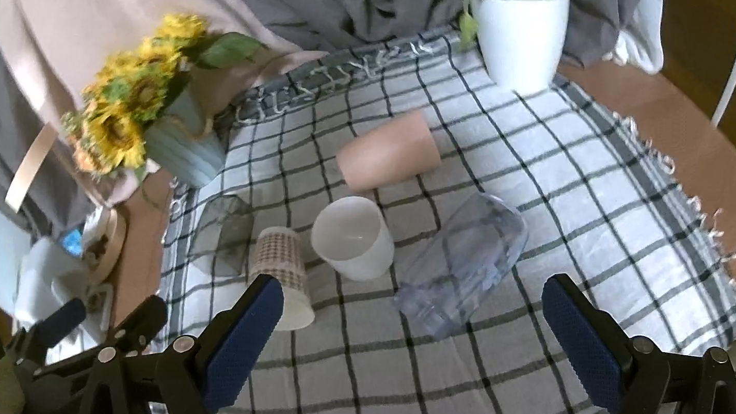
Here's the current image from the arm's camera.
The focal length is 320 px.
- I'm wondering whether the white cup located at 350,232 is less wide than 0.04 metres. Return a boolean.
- false
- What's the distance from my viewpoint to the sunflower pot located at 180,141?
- That's 39.5 centimetres.
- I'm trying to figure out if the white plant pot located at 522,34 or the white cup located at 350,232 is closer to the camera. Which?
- It looks like the white cup is nearer.
